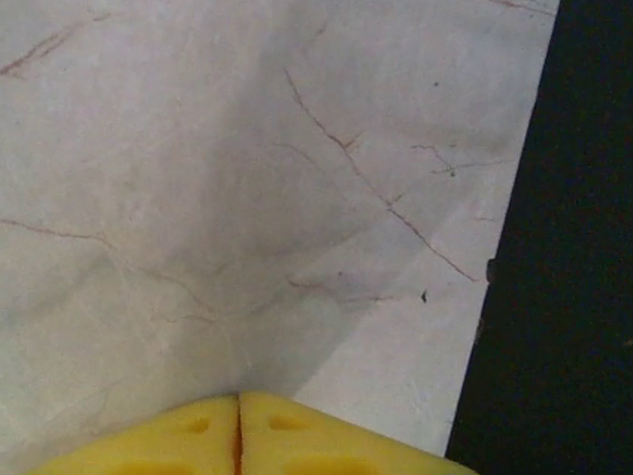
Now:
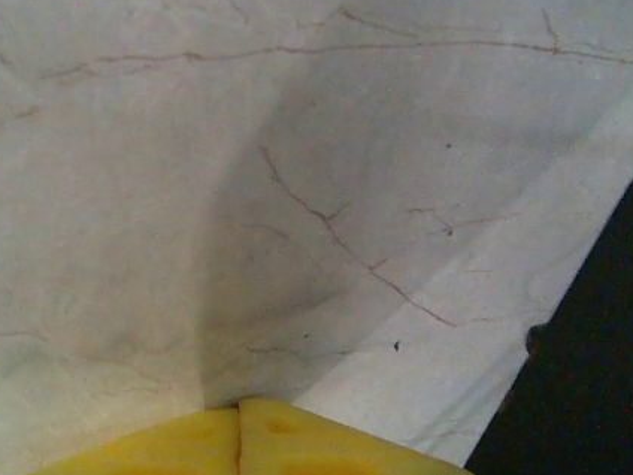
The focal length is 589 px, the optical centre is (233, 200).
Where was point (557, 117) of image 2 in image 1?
[523, 66]
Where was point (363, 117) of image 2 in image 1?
[362, 48]
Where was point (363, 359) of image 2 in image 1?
[395, 309]
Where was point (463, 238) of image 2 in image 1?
[465, 181]
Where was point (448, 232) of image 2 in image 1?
[451, 173]
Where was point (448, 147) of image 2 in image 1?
[436, 85]
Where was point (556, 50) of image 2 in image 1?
[508, 3]
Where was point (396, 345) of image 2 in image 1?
[423, 296]
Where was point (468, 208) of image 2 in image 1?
[463, 149]
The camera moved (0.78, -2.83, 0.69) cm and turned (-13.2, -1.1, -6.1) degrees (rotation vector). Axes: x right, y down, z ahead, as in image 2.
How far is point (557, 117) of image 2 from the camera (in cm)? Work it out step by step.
Same point in image 1: (523, 66)
Lens distortion: small
Corrected for the turn = (523, 66) rotated by (13.2, 1.1, 6.1) degrees = (582, -53)
Disparity in y = -53 - 117 = -170 px
Pixels from centre = -53 - 200 = -253 px
Depth = (focal length * move down - pixels from centre * move ahead) / disparity = (589 * (-2.83) - (-253) * 0.69) / (-170) = (-1666.87 - (-174.57)) / (-170) = -1492.3 / (-170) = 8.8 cm
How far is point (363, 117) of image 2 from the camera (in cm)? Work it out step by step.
Same point in image 1: (362, 48)
Lens distortion: small
Corrected for the turn = (362, 48) rotated by (13.2, 1.1, 6.1) degrees = (411, -92)
Disparity in y = -92 - 117 = -209 px
Pixels from centre = -92 - 200 = -292 px
Depth = (focal length * move down - pixels from centre * move ahead) / disparity = (589 * (-2.83) - (-292) * 0.69) / (-209) = (-1666.87 - (-201.48)) / (-209) = -1465.39 / (-209) = 7.0 cm
